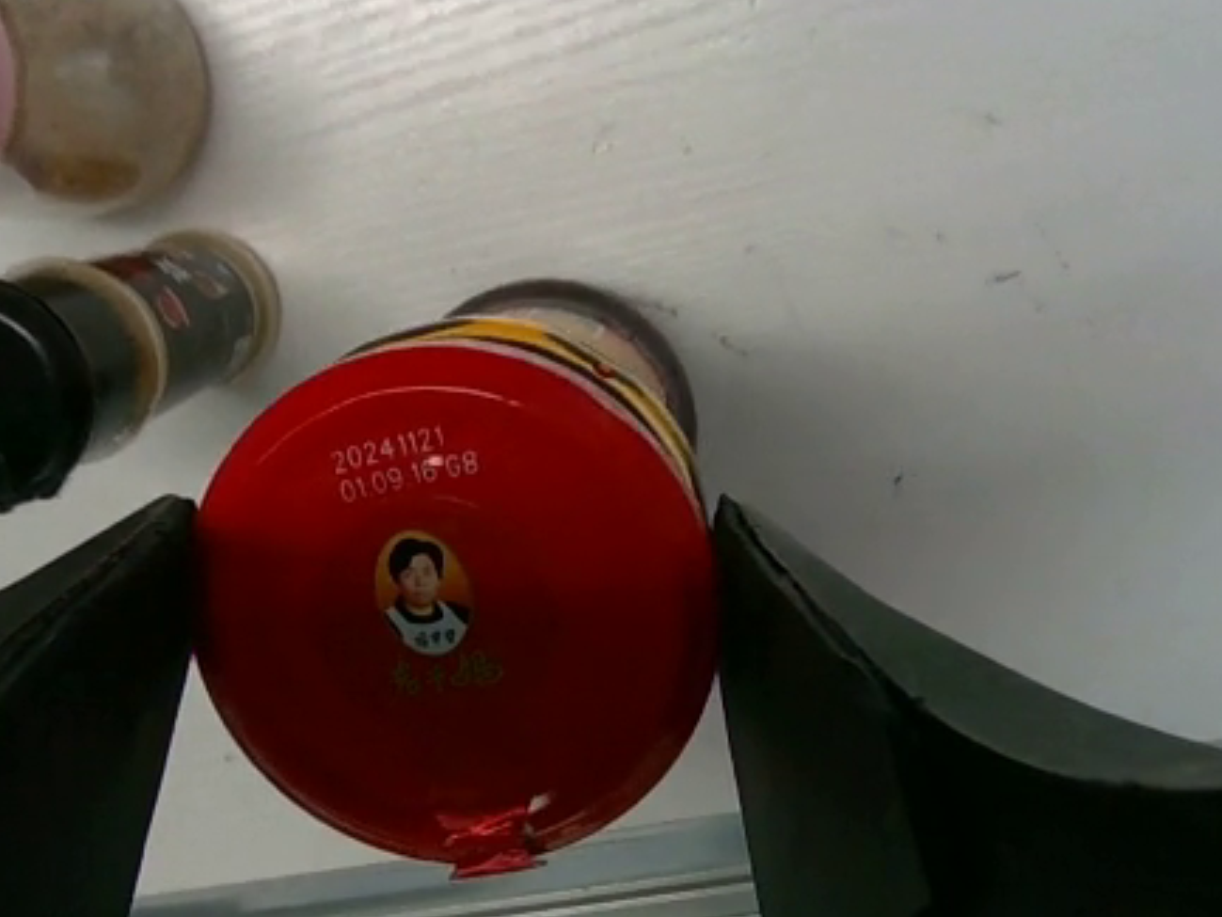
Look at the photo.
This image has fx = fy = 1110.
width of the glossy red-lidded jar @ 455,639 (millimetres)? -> 62 millimetres.
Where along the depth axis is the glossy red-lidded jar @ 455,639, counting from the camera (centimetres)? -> 13.1 centimetres.
